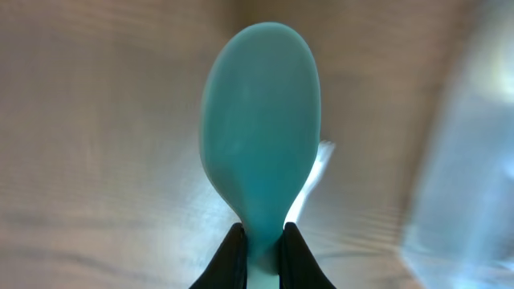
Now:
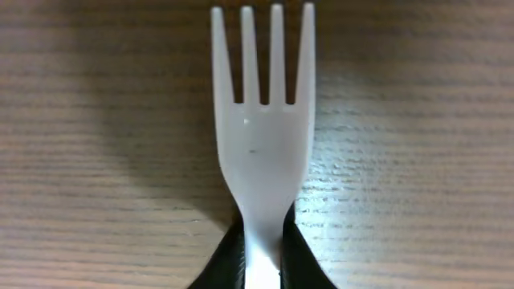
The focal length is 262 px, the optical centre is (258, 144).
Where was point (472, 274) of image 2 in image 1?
[357, 241]
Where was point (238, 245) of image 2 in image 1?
on the gripper
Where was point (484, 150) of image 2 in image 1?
[347, 183]
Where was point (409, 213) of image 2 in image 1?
[329, 204]
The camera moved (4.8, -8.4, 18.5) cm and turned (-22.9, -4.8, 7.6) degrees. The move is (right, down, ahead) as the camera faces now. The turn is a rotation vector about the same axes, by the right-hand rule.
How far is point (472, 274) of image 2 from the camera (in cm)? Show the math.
In image 1: (357, 241)
Lens distortion: small
Corrected for the turn = (357, 241) rotated by (22.9, 4.8, -7.6) degrees = (382, 119)
Parallax in y = 119 - 274 = -155 px
Pixels from centre = 119 - 144 = -25 px
Depth = (focal length · move down - pixels from centre · move ahead) / parallax = (262 · (-8.4) - (-25) · 18.5) / (-155) = (-2200.8 - (-462.5)) / (-155) = -1738.3 / (-155) = 11.2 cm
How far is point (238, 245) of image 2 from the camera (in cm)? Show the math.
In image 1: it moves with the camera, so can't triangulate
Depth by eye ≈ 7.8 cm
